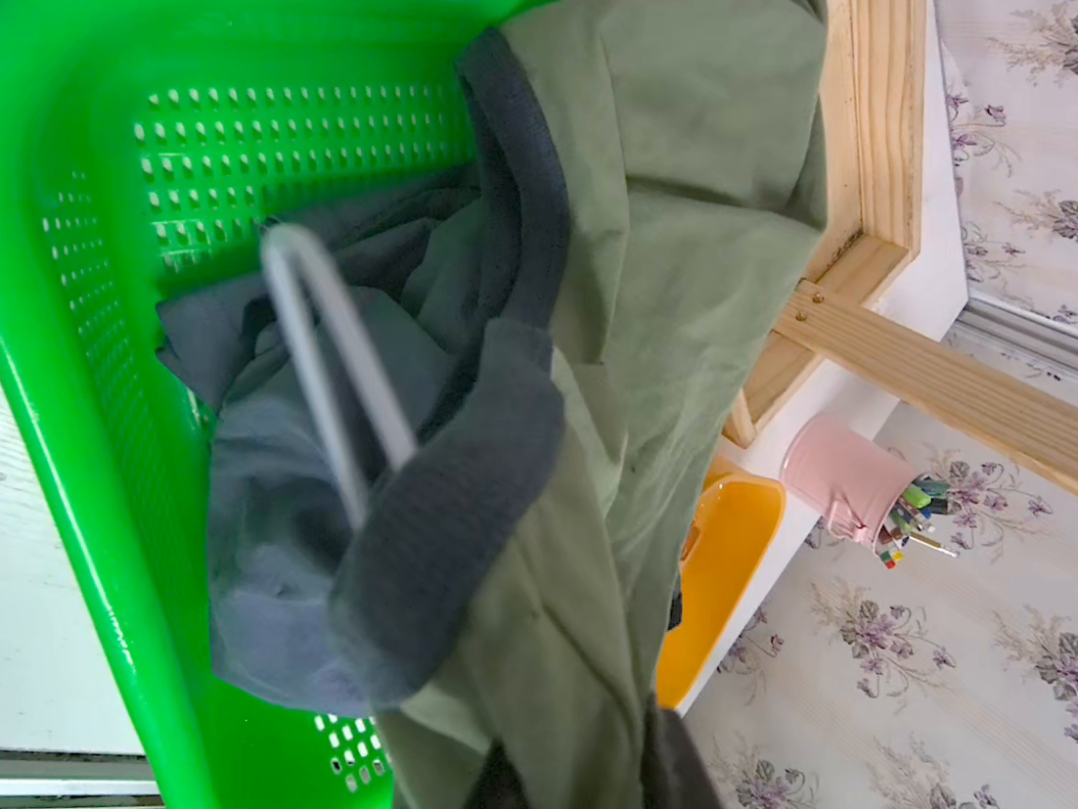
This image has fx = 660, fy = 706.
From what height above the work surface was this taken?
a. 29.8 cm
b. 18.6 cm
a

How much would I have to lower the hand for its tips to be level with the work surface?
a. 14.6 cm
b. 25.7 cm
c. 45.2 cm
b

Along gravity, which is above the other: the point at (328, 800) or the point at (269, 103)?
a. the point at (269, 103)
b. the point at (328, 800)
b

